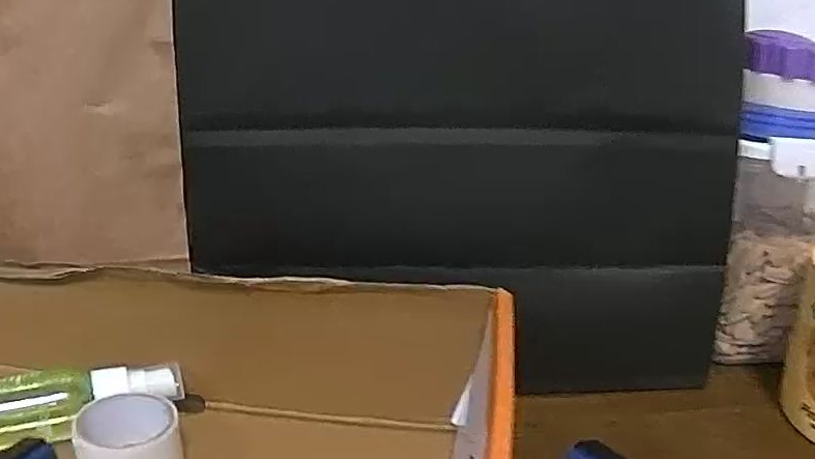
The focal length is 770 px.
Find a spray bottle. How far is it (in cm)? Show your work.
Position in the image: (2, 408)
Endpoints: (34, 372), (49, 440)
Apparent size = √((49 - 34)² + (440 - 372)²) = 70 px
True size ≈ 3.1 cm
Depth = focal length · true size / apparent size = 770 · 3.1 / 70 = 34.1 cm
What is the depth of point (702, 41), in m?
0.295
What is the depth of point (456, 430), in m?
0.330
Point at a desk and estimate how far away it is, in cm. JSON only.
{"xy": [675, 429], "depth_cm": 32.1}
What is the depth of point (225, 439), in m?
0.334
